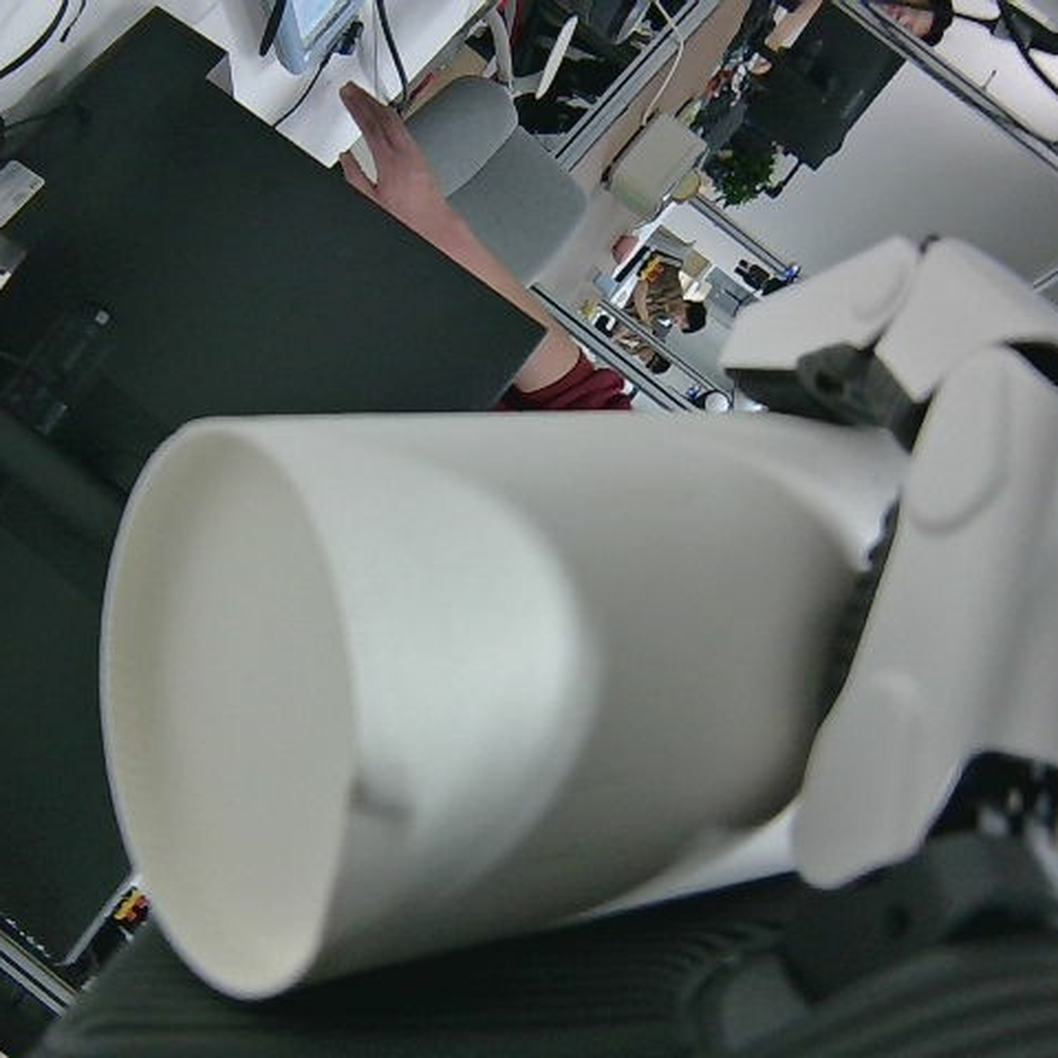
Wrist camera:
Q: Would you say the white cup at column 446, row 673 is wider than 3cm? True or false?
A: true
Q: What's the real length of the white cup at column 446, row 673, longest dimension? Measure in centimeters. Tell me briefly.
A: Maybe 7.8cm.
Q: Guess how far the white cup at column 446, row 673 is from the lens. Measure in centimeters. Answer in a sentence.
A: It's 8.8cm away.
